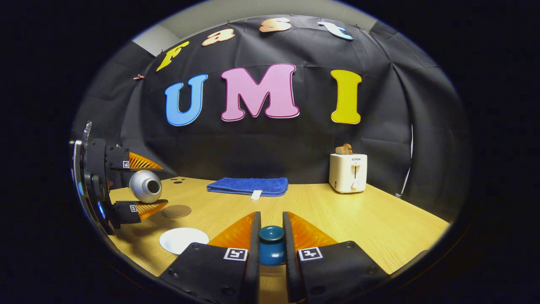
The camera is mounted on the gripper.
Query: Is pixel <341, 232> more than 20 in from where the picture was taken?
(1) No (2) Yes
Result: (1) No
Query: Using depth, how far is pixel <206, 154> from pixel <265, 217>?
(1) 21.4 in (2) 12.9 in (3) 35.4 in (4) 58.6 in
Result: (1) 21.4 in
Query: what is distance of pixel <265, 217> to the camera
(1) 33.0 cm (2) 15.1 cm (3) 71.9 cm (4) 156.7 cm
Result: (1) 33.0 cm
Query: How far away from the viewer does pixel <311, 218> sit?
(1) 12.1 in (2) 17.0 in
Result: (1) 12.1 in
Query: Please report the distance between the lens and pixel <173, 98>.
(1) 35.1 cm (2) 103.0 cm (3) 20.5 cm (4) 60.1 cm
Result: (4) 60.1 cm
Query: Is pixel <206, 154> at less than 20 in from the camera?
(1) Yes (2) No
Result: (2) No
